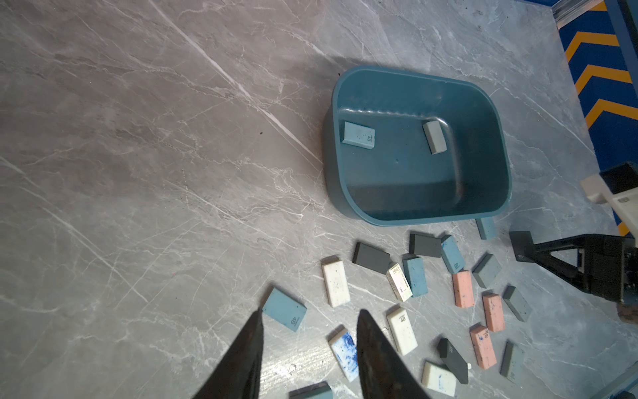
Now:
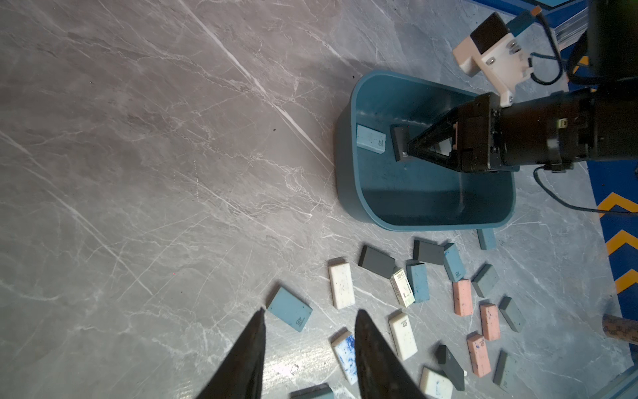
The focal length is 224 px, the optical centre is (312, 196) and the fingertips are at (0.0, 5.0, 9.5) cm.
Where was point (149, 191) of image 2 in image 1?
[140, 202]
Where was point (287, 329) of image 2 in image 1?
[283, 329]
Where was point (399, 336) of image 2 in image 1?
[398, 331]
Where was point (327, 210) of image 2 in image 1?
[318, 210]
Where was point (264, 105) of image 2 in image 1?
[249, 109]
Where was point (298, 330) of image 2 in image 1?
[293, 329]
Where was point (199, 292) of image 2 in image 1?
[194, 297]
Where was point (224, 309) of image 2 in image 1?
[219, 312]
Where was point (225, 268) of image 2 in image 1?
[217, 272]
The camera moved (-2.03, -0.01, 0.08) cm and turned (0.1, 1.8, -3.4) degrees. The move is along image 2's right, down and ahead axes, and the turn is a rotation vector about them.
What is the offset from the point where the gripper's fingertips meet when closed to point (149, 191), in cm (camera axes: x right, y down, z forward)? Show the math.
Same point in image 1: (140, 202)
Lens distortion: small
Without the rotation = (140, 202) rotated by (-0.1, -1.8, 3.4) degrees = (128, 192)
Disparity in x = 128 - 149 = -21 px
Pixels from centre = 128 - 312 = -184 px
Depth = (focal length * move right - pixels from centre * move ahead) / disparity = (224 * (-2.03) - (-184) * 0.08) / (-21) = (-454.72 - (-14.72)) / (-21) = -440 / (-21) = 21.0 cm
Right of the camera = (x - centre x) * depth / focal length = (149 - 312) * 21.0 / 224 = -15.3 cm
Down from the camera = (y - centre y) * depth / focal length = (191 - 196) * 21.0 / 224 = -0.5 cm
Offset = (right, down, depth) - fingertips = (-15.3, -0.5, 21.0) - (0.0, 5.0, 9.5) = (-15.3, -5.5, 11.5) cm
Between the fingers? no
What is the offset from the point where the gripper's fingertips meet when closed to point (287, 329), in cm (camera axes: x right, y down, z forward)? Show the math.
Same point in image 1: (283, 329)
Lens distortion: small
Without the rotation = (283, 329) rotated by (-0.1, -1.8, 3.4) degrees = (268, 328)
Disparity in x = 268 - 287 = -19 px
Pixels from centre = 268 - 312 = -44 px
Depth = (focal length * move right - pixels from centre * move ahead) / disparity = (224 * (-2.03) - (-44) * 0.08) / (-19) = (-454.72 - (-3.52)) / (-19) = -451.2 / (-19) = 23.7 cm
Right of the camera ≈ -2.6 cm
Down from the camera ≈ 13.2 cm
Offset = (right, down, depth) - fingertips = (-2.6, 13.2, 23.7) - (0.0, 5.0, 9.5) = (-2.6, 8.2, 14.2) cm
Between the fingers? no
